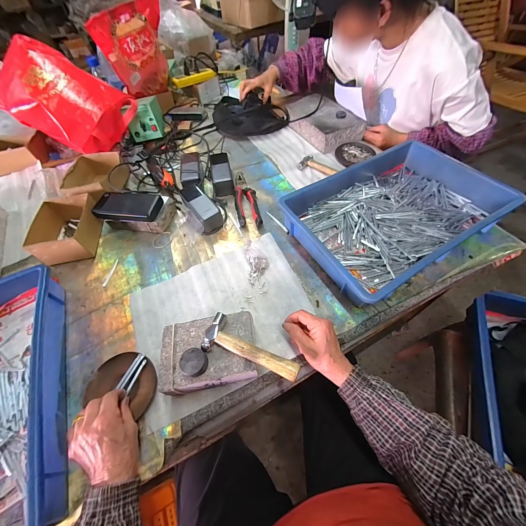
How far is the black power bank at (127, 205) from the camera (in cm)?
59.8
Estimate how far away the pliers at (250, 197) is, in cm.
65.0
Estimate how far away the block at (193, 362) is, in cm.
36.4
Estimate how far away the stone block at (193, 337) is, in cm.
41.0
